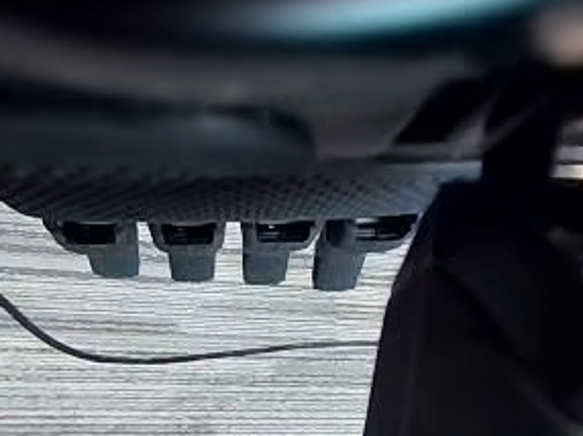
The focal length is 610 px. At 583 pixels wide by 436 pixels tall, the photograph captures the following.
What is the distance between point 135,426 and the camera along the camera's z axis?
0.57 m

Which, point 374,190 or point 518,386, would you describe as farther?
point 374,190

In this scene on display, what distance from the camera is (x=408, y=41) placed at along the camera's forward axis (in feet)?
0.17

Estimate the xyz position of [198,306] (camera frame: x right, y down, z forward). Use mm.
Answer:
(-97, 91, 629)

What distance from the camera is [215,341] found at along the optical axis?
62.4 cm

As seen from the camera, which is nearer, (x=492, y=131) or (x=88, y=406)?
(x=492, y=131)

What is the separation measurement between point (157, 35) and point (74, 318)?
0.58 meters

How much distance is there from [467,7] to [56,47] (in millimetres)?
32

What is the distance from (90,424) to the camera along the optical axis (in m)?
0.56

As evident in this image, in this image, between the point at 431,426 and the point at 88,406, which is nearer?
the point at 431,426

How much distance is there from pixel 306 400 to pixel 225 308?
0.14 m

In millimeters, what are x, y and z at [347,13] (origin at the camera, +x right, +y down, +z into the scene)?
(4, -15, 50)

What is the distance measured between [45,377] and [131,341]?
0.09 meters

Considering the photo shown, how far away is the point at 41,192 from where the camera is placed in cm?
7.4

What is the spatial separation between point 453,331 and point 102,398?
1.893 ft

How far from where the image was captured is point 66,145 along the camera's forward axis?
61 millimetres

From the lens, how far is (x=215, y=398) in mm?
608

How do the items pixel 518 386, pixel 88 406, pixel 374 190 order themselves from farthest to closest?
pixel 88 406, pixel 374 190, pixel 518 386

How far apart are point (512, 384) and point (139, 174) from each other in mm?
43

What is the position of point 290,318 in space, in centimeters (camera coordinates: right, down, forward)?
(-0.1, 11.0, 66.6)

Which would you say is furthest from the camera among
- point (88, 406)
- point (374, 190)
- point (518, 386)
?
point (88, 406)

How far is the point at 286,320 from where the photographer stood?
0.66m

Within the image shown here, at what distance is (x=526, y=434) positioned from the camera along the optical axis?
4.4 centimetres
